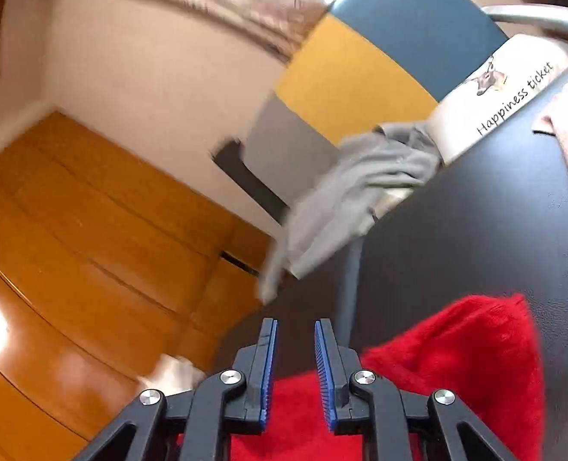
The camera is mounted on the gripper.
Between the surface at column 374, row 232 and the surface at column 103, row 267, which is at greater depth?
surface at column 103, row 267
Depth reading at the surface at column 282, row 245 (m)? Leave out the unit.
1.061
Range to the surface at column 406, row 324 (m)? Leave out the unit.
0.247
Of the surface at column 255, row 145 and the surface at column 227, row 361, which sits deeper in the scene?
surface at column 255, row 145
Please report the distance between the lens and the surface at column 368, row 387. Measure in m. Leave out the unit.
0.066
